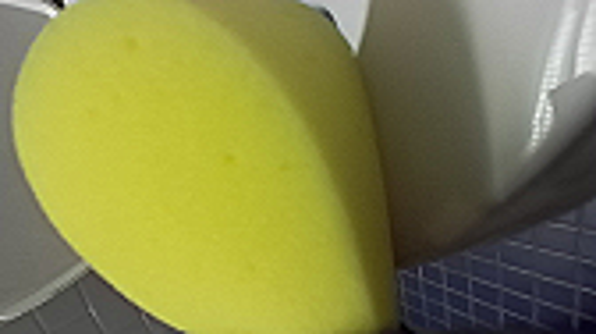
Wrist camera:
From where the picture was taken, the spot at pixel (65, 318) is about 0.596 m away.
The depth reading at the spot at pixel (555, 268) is 0.454 m.
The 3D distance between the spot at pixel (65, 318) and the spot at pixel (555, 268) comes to 0.851 m.
